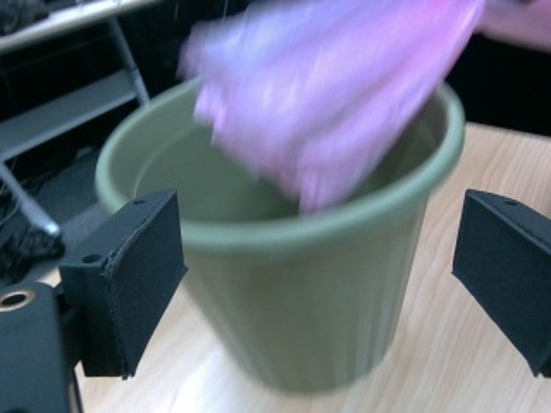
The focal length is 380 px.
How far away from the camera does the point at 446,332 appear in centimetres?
31.3

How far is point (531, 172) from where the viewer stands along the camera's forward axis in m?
0.450

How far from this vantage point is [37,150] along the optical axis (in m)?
1.915

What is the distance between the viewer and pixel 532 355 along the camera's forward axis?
7.6cm

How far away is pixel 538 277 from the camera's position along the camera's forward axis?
0.237ft

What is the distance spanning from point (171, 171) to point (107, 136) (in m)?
2.115

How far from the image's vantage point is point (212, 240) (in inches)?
6.67

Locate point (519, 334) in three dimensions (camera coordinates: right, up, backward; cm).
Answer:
(5.3, -2.8, -7.9)

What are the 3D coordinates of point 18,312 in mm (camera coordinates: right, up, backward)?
(-43, -18, -64)

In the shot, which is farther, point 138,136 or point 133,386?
point 133,386

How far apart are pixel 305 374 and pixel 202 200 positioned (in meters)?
0.164

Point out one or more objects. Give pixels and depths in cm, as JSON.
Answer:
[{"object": "green bin", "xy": [303, 291], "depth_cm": 19.2}]

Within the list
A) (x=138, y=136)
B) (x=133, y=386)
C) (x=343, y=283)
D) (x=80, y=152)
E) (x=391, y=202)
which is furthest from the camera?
(x=80, y=152)

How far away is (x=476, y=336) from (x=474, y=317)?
0.060 feet

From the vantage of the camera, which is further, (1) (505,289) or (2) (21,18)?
(2) (21,18)

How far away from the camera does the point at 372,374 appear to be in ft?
0.974

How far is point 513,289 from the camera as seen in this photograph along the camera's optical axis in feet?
0.261

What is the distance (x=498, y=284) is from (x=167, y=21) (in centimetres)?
241.1
